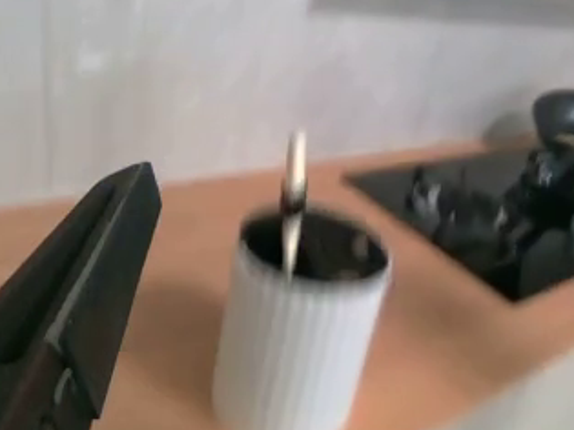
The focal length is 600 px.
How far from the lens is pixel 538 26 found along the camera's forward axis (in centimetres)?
128.8

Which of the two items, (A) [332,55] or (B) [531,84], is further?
(B) [531,84]

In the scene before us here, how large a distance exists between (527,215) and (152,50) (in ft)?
2.315

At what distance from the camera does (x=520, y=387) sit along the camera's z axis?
0.709 meters

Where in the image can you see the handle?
[297, 199]

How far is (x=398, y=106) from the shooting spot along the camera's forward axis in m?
1.197

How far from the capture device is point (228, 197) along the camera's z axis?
949 millimetres

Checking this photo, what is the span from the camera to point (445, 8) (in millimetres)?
1111

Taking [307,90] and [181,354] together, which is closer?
[181,354]

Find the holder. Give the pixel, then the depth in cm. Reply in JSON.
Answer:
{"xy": [297, 348], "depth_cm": 49.9}

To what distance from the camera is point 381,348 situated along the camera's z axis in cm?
69.9

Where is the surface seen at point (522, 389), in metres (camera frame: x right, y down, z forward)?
(0.292, 0.216, 0.712)

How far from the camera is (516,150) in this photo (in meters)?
1.353

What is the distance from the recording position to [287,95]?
1.034m

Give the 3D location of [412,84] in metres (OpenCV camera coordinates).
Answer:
(0.257, -0.267, 1.186)

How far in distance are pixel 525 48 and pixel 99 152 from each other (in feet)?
3.172

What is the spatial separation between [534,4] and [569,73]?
30.9 centimetres

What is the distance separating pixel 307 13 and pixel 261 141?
234mm

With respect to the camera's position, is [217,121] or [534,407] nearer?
[534,407]
